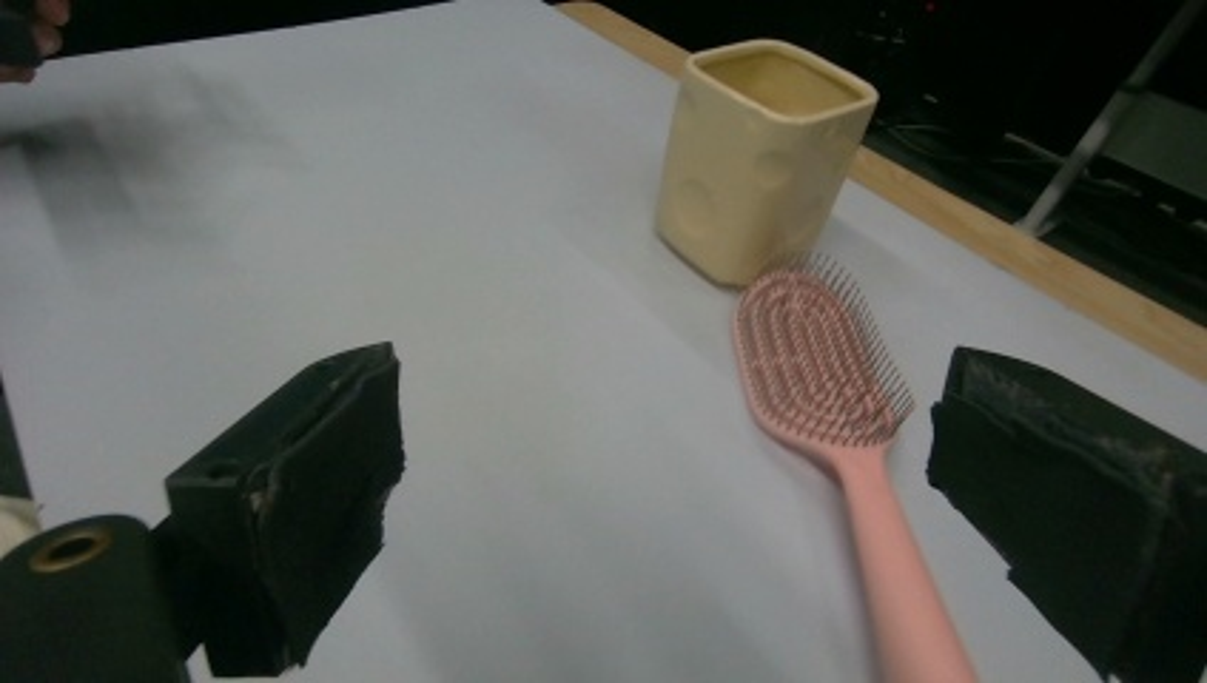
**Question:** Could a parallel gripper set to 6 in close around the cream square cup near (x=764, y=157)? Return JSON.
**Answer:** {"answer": true}

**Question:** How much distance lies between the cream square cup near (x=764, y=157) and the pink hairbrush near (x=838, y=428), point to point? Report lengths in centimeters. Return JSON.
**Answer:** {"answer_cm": 13.1}

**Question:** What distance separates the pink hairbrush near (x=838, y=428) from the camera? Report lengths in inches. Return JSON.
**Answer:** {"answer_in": 10.9}

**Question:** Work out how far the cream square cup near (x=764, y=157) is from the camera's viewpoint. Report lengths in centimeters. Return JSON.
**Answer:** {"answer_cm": 29.5}

